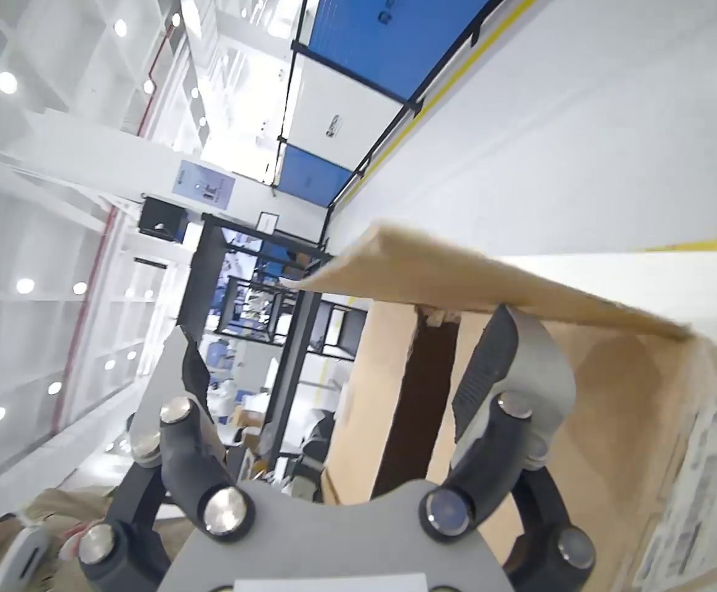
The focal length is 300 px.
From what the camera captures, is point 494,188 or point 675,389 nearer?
point 675,389

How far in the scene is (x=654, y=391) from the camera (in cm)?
10.1

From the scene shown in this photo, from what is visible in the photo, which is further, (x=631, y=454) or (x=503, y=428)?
(x=631, y=454)

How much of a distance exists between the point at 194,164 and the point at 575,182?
364.9 centimetres

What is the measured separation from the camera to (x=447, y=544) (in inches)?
2.13

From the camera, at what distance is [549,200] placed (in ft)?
3.657

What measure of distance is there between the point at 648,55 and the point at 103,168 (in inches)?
173.29

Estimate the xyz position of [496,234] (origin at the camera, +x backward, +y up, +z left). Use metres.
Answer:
(-1.318, 0.267, -0.617)

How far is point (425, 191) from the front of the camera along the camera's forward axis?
2003 millimetres

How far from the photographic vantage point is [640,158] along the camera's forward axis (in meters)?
0.841

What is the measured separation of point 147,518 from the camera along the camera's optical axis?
0.068 m

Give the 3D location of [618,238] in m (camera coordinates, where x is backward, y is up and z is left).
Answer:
(-0.852, 0.168, -0.776)

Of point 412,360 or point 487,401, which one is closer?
point 487,401

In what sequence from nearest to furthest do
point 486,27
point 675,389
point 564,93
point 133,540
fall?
point 133,540 → point 675,389 → point 564,93 → point 486,27

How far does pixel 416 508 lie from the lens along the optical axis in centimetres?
6.0

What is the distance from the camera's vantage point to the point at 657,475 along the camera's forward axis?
0.094 m

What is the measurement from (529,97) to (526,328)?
1777 millimetres

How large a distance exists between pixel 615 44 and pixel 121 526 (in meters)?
1.711

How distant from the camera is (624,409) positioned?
108 mm

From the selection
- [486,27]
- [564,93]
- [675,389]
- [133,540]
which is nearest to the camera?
[133,540]

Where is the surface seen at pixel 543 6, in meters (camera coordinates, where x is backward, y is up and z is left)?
(-1.426, 1.536, -0.987)

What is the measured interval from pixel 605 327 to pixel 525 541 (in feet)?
0.306

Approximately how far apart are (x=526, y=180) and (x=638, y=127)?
0.420 m
